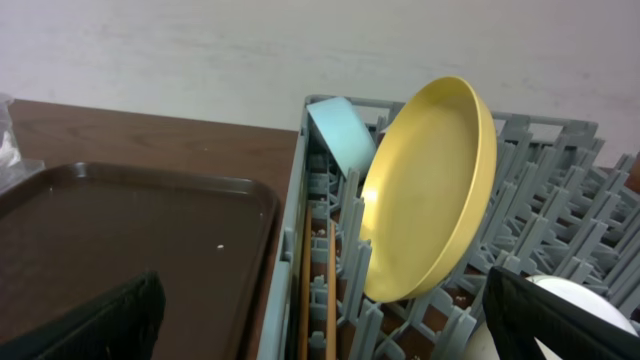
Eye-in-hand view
Q: Estimate how far pixel (466, 323) lies from pixel (487, 58) in the physical scene. Use centimeters. Round it.
A: 49
Q: How much distance separates the camera from pixel (408, 315)? Use centimeters. Round it.
A: 27
Q: Which sits in front relative to the camera, the yellow plate near (430, 190) or pixel (504, 337)?
A: pixel (504, 337)
Q: I want the depth gap: how far behind pixel (466, 323) is pixel (239, 202)? Use centimeters. Round it.
A: 22
Q: Between pixel (182, 222) and pixel (487, 58), how much farther out is the latter? Use centimeters. Round it.
A: 17
Q: Is distance camera to pixel (465, 286) smaller than 20 cm?
A: no
